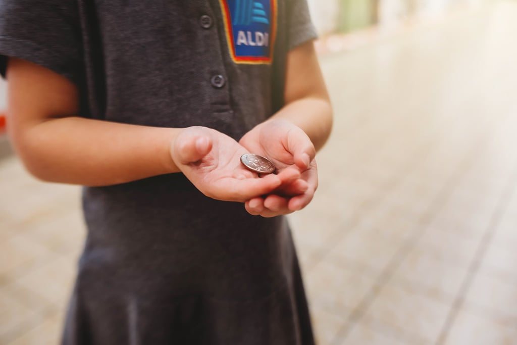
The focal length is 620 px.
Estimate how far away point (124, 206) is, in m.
0.491
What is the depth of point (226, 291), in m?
0.509
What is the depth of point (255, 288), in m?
0.512
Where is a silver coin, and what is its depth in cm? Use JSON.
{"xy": [257, 163], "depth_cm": 40.7}
